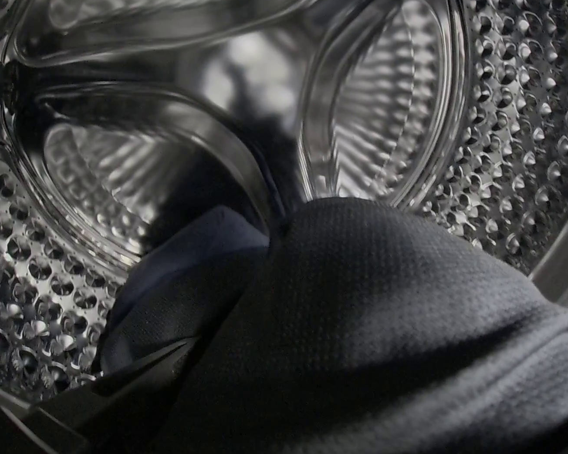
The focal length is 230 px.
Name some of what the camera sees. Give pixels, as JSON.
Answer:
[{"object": "washing machine drum", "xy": [523, 71]}]

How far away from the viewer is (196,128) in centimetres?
16.9

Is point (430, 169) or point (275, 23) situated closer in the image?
point (275, 23)

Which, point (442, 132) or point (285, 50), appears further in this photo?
point (442, 132)

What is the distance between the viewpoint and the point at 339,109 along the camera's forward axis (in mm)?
187

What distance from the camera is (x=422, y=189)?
262mm

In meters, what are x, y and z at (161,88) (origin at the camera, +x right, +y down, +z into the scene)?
(-0.094, -0.104, 0.145)

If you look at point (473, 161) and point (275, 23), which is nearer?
point (275, 23)

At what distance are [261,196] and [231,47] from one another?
0.414 feet

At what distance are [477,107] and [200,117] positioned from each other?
0.293 metres

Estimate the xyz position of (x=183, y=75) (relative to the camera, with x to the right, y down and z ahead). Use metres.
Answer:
(-0.076, -0.111, 0.141)

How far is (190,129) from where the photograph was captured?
16.9 cm

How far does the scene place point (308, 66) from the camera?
14.7cm

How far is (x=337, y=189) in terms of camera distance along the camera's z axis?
24.6 centimetres

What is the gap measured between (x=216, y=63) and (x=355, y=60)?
0.114 metres

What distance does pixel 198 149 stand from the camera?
0.181 meters

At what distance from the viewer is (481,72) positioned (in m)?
0.167

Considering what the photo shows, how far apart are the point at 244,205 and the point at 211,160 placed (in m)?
0.052
